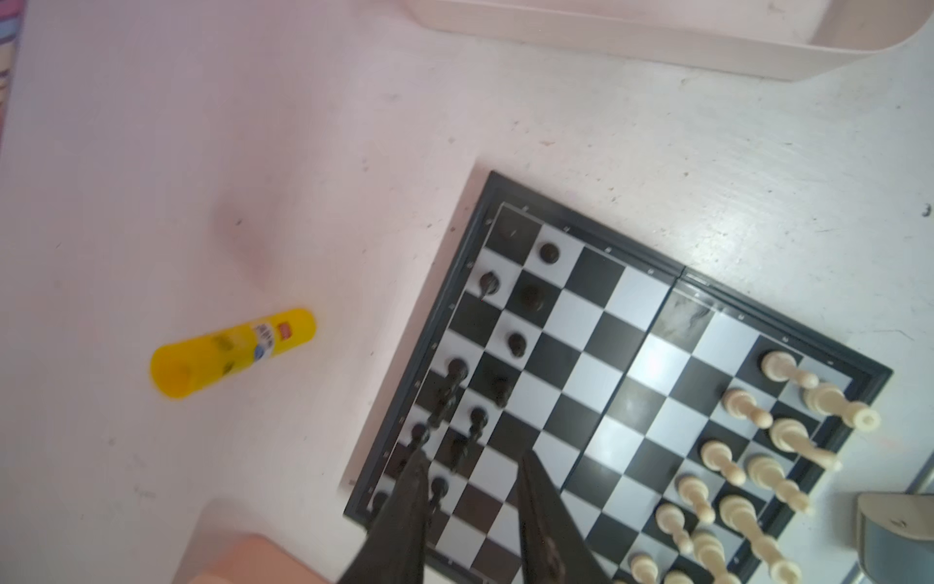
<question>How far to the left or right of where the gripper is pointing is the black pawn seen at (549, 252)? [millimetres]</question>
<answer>50 mm right</answer>
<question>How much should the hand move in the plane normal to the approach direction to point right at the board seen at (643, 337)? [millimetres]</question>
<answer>107 mm right, 26 mm down</answer>
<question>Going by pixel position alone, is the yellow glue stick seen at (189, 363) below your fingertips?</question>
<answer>no</answer>
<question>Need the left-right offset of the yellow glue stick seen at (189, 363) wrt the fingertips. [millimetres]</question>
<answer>132 mm left</answer>
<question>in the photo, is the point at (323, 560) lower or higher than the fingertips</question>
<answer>lower</answer>
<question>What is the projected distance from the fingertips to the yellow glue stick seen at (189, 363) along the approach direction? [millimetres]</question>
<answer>64 mm</answer>
